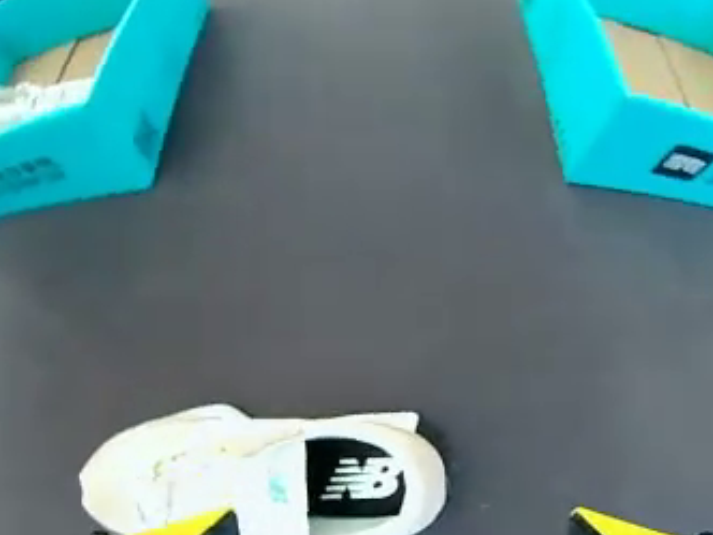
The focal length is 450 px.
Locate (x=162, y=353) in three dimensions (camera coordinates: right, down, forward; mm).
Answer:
(-173, 69, 369)

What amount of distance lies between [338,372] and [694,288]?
367mm

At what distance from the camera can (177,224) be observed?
0.41m

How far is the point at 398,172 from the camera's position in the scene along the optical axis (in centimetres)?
41.8

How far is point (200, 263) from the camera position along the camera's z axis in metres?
0.40

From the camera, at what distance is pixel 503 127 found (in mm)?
434

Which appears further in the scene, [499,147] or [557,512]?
[499,147]

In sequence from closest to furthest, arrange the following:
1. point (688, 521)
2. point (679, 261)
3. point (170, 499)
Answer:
point (170, 499)
point (688, 521)
point (679, 261)

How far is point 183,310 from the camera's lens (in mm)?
382

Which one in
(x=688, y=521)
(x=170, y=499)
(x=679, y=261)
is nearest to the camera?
(x=170, y=499)

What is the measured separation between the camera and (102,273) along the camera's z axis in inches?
15.72

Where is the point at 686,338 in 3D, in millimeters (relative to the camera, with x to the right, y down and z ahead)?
(320, 56, 353)

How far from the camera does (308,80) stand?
0.46 metres

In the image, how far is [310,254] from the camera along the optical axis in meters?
0.39

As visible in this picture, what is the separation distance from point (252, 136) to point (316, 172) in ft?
0.28

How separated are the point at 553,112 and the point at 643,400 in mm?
305

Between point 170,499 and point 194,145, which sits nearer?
point 170,499

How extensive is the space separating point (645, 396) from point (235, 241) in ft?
1.31

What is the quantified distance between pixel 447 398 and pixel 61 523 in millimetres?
392

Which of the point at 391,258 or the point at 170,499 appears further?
the point at 391,258

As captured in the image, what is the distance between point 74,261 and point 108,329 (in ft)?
0.31

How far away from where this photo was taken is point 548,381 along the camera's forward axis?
0.35 metres

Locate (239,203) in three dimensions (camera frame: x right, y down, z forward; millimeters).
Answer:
(-110, -63, 414)
